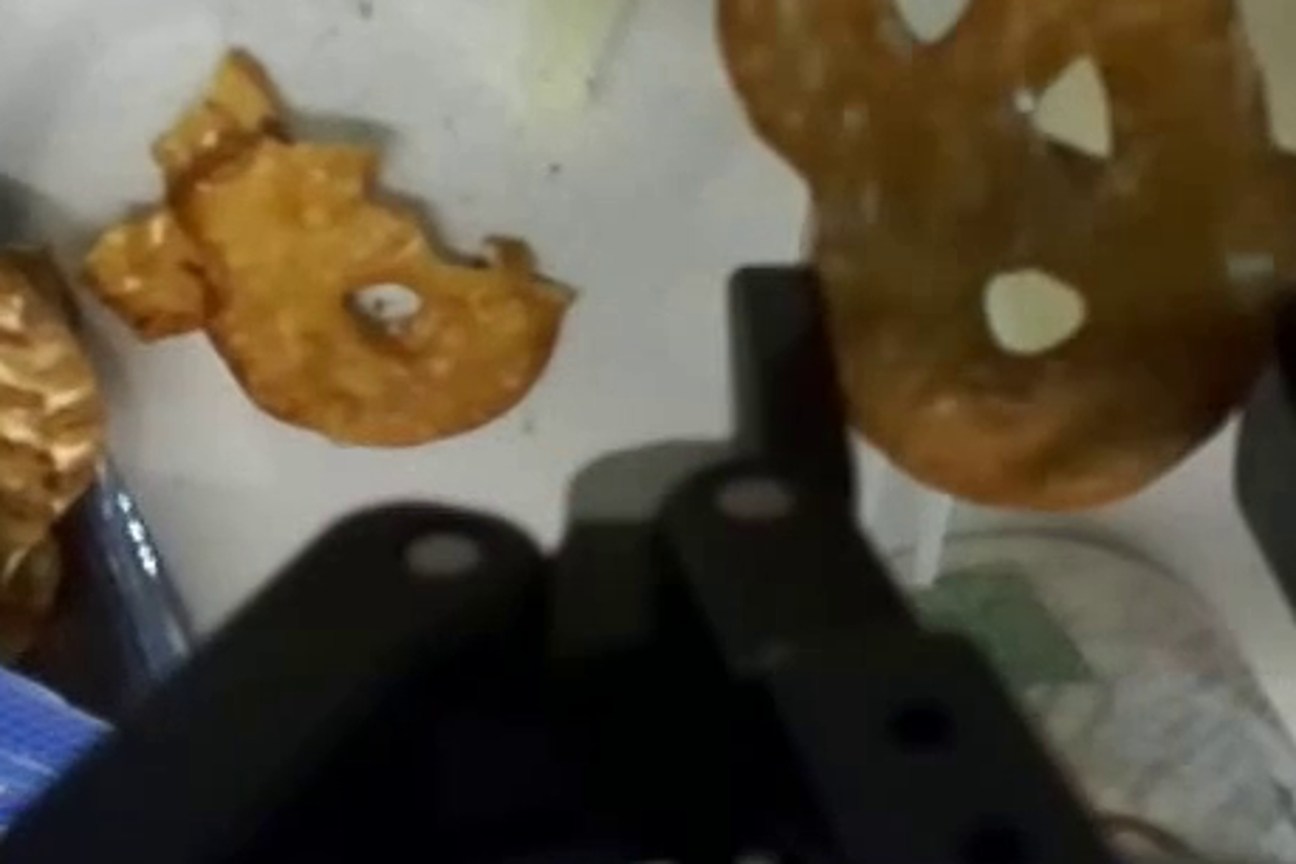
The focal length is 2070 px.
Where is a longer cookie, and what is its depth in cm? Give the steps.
Position in the image: (1023, 139)
Endpoints: (810, 191), (1244, 46)
Size in the image = sqrt((1244 - 810)^2 + (191 - 46)^2) = 458 px
True size: about 3.4 cm
Depth = focal length * true size / size in the image = 2070 * 3.4 / 458 = 15.4 cm
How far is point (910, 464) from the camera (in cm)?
16.6
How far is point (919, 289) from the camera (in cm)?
16.2
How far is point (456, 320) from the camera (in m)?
0.220
